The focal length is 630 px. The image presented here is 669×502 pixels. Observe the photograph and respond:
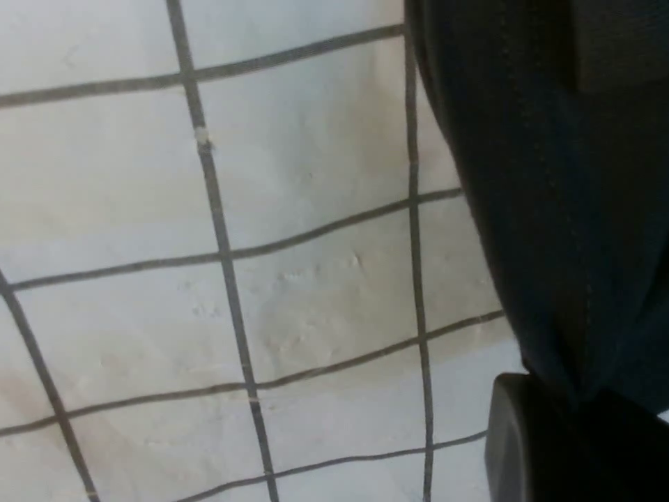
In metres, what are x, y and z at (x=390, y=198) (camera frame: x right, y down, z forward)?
(0.013, -0.013, 0.151)

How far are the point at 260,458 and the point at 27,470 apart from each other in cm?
6.1

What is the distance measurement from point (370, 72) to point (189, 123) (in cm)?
4.0

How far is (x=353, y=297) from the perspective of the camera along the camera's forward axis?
0.161 metres

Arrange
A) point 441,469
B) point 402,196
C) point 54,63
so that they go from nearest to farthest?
point 54,63, point 402,196, point 441,469

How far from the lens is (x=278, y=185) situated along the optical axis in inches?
5.57

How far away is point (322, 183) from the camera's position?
0.472 ft

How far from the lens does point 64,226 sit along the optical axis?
13.2cm

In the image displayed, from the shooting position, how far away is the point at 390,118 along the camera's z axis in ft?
0.462

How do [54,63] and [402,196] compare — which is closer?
[54,63]

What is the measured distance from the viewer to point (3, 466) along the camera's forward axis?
15.7 cm

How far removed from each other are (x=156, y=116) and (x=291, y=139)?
2.9cm

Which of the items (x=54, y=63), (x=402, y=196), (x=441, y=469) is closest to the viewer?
(x=54, y=63)

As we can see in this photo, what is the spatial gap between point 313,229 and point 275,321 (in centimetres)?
2.6

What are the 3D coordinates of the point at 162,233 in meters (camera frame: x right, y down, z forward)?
(-0.038, -0.004, 0.139)

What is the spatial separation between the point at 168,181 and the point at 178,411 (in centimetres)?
6.4

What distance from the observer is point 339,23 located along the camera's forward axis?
12.8cm

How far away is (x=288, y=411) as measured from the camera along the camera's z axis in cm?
17.3

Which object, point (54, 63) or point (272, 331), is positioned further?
point (272, 331)

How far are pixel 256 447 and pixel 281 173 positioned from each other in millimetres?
82

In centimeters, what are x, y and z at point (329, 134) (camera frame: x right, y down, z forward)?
(-0.1, -2.6, 13.9)

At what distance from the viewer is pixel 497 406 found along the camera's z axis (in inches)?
4.46
